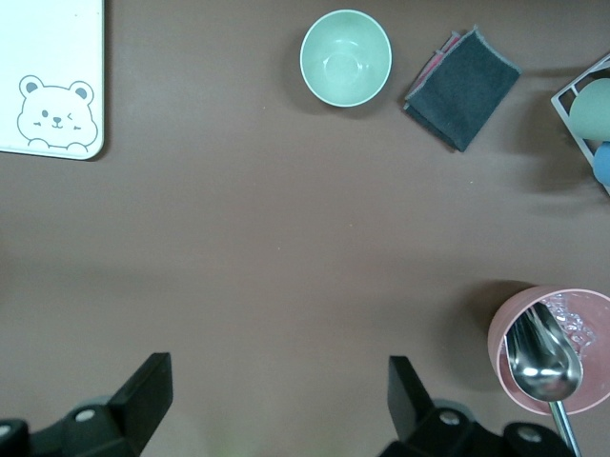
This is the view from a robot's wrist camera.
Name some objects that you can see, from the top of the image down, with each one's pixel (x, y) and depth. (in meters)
1. white bear cutting board: [51, 52], 0.518 m
2. mint green bowl: [346, 56], 0.509 m
3. dark green cloth: [457, 97], 0.517 m
4. white rack: [561, 102], 0.532 m
5. pink cup: [593, 307], 0.544 m
6. metal spoon: [542, 362], 0.539 m

